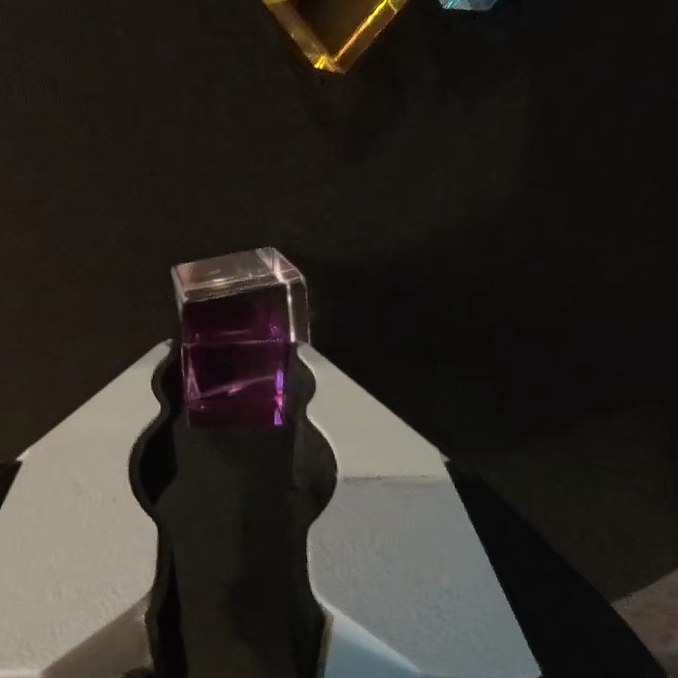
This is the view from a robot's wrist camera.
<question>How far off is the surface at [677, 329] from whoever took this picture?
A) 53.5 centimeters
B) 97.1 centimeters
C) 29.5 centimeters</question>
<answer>C)</answer>
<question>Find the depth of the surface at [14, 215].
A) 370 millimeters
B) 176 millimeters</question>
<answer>B)</answer>
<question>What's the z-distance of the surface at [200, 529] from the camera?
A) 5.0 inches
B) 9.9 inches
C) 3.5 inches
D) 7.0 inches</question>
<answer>B)</answer>
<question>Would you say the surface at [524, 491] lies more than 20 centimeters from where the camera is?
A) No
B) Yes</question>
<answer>B)</answer>
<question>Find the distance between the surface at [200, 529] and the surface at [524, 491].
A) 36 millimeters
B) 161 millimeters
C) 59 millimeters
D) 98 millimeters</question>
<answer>B)</answer>
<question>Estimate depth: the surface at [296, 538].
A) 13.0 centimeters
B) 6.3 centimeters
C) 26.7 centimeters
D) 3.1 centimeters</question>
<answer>C)</answer>
